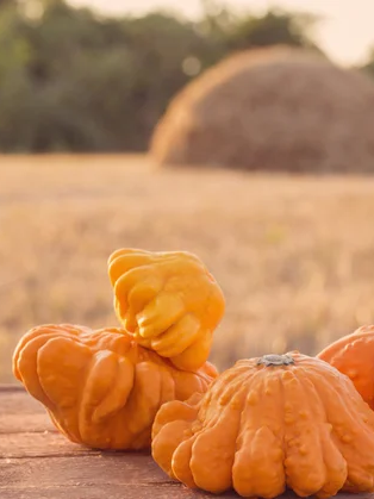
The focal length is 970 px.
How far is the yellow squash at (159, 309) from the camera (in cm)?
149.9
